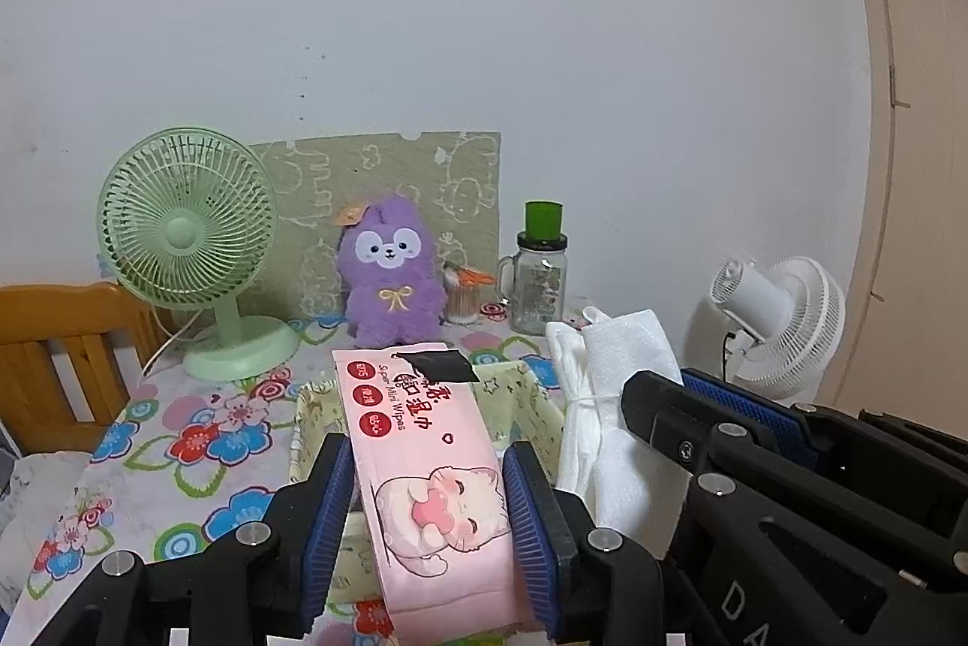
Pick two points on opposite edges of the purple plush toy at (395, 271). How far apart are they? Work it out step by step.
Real size ≈ 12.4 cm
Opposite edges: (346, 282), (434, 264)
Size in the image = √((434 - 346)² + (282 - 264)²) = 90 px
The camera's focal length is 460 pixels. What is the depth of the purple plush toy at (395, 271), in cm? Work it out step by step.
Depth = focal length × real size / size in the image = 460 × 12.4 / 90 = 63.4 cm
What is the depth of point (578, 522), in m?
0.082
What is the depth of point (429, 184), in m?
0.685
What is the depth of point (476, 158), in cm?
67.8
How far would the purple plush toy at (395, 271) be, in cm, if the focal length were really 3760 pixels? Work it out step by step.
Depth = focal length × real size / size in the image = 3760 × 12.4 / 90 = 518.0 cm
